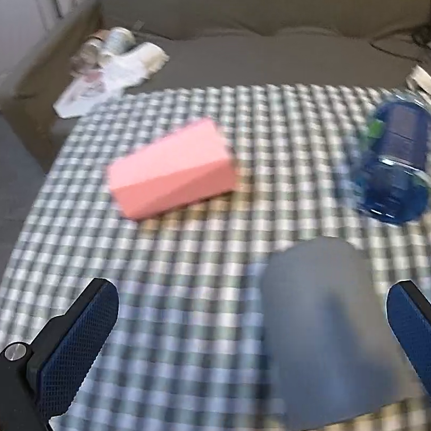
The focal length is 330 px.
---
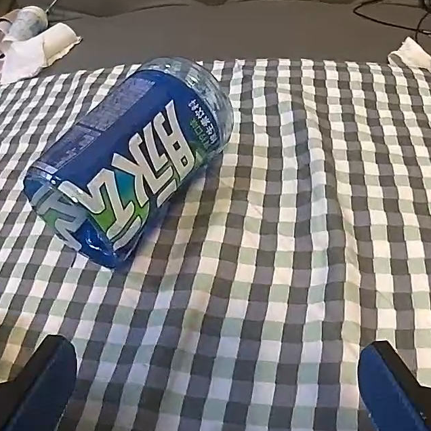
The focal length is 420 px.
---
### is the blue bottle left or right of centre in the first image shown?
right

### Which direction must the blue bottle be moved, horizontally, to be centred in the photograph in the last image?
right

